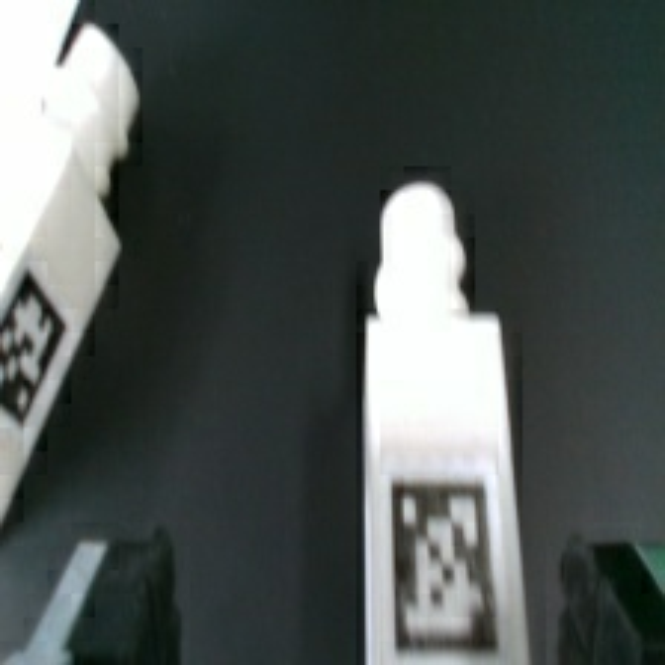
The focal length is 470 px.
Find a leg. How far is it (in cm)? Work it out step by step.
Location: (437, 417)
Edge pixels: (365, 424), (507, 422)
Apparent span = sqrt((507 - 365)^2 + (424 - 422)^2) = 142 px
True span ≈ 3.1 cm
Distance = focal length * true span / apparent span = 470 * 3.1 / 142 = 10.3 cm
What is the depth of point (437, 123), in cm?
16.1
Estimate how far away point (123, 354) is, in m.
0.14
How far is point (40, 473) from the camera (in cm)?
13.2
